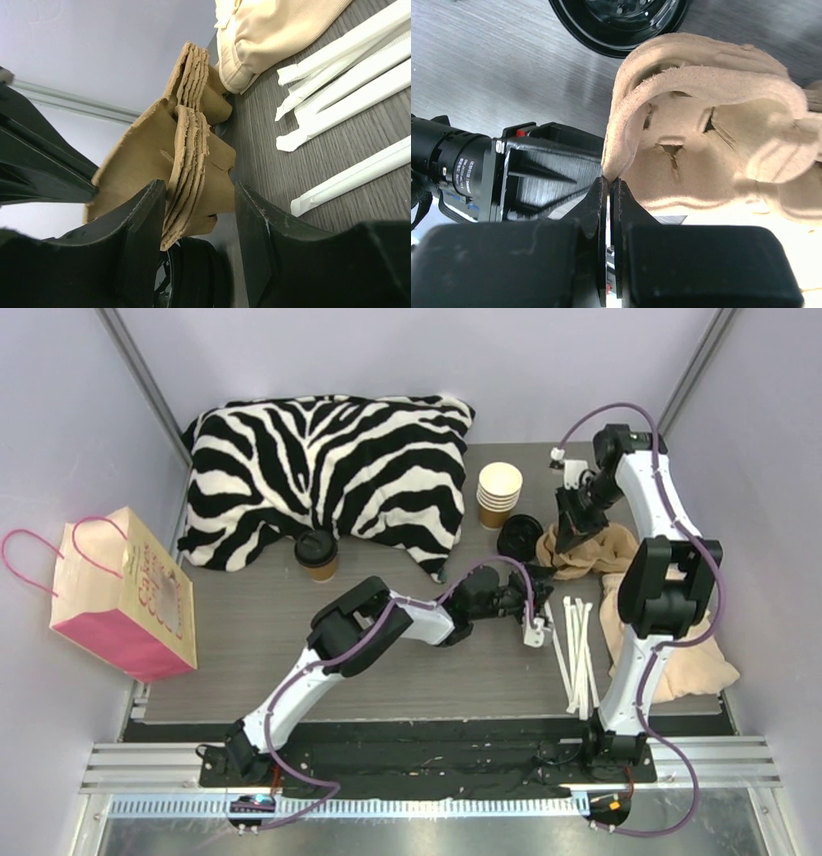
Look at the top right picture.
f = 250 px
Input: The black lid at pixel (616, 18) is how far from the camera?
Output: about 16.6 centimeters
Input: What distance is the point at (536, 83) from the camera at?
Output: about 27.6 centimeters
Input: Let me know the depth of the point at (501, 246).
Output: about 3.3 centimeters
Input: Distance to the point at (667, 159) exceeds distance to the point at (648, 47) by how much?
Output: about 5.3 centimeters
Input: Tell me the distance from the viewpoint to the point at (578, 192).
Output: about 19.0 centimeters
